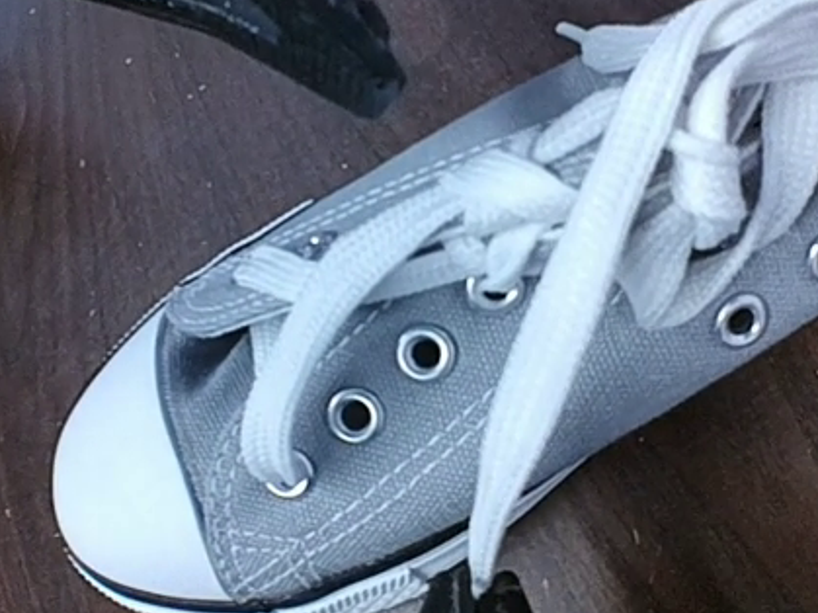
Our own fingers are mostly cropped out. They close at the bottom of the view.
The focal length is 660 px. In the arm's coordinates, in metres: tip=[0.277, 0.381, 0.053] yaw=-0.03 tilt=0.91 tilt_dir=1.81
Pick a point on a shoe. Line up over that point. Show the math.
Shoe: pixel (332, 418)
Where the gripper would land: (539, 581)
Gap right in the image ≈ -0.023 m
Gap up in the image ≈ 0.029 m
Image right, in the arm's axes = (cos(yaw), sin(yaw)) = (cos(-0.03), sin(-0.03)) = (1.000, -0.030)
Image up, in the arm's axes = (-sin(yaw), cos(yaw)) = (0.030, 1.000)
Move = gap right * image right + gap up * image up = -0.023 * (1.000, -0.030) + 0.029 * (0.030, 1.000) = (-0.022, 0.030) m
Target = tip + move = (0.277, 0.381) + (-0.022, 0.030) = (0.255, 0.411) m
Distance to move = sqrt((-0.022)^2 + 0.030^2) = 0.037 m
Lined up before moving (within 0.02 m)? 0.037 >= 0.02, so no
